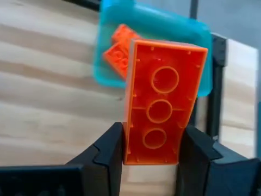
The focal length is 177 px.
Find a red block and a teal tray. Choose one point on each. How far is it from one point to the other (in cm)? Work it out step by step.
Red block: pixel (161, 103), depth ~ 8.9 cm
Teal tray: pixel (193, 38), depth ~ 32.8 cm
Gap across the image ~ 15.2 cm
Depth gap = 32.8 - 8.9 = 23.9 cm
Straight-line distance = sqrt(gap across the image**2 + depth gap**2) = sqrt(15.2**2 + 23.9**2) = 28.3 cm
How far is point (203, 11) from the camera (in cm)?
156.1
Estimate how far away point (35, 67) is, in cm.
27.0
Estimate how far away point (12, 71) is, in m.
0.260
